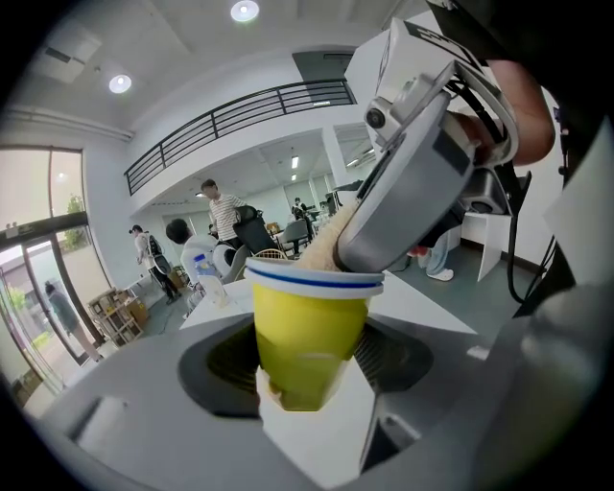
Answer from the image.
Give the depth of the surface at <259, 128> relative to the camera. No need to be exact. Answer in a sentence.
The surface at <259, 128> appears at a camera distance of 2.4 metres.
Give the depth of the dark balcony railing near <240, 115> relative to the camera. No need to be exact. Answer in a sentence.
The dark balcony railing near <240, 115> appears at a camera distance of 2.4 metres.
Give the depth of the surface at <320, 149> relative to the camera. No need to be exact. Answer in a sentence.
The surface at <320, 149> appears at a camera distance of 4.0 metres.
Give the depth of the surface at <195, 149> relative to the camera. No need to be exact. Answer in a sentence.
The surface at <195, 149> appears at a camera distance of 2.4 metres.
Give the depth of the surface at <218, 259> relative to the camera. No need to be exact. Answer in a sentence.
The surface at <218, 259> appears at a camera distance of 1.1 metres.
Give the depth of the surface at <241, 168> relative to the camera. No need to be exact. Answer in a sentence.
The surface at <241, 168> appears at a camera distance of 3.6 metres.
Could you work out the distance between the dark balcony railing near <240, 115> and the yellow cup near <309, 331>? No need to be exact. Answer in a sentence.
Measured point to point, the dark balcony railing near <240, 115> and the yellow cup near <309, 331> are 3.9 metres apart.
Compute the norm of the vector from the surface at <241, 168> to the surface at <195, 149>. No need to be exact. Answer in a sentence.
The distance separating the surface at <241, 168> and the surface at <195, 149> is roughly 1.4 metres.
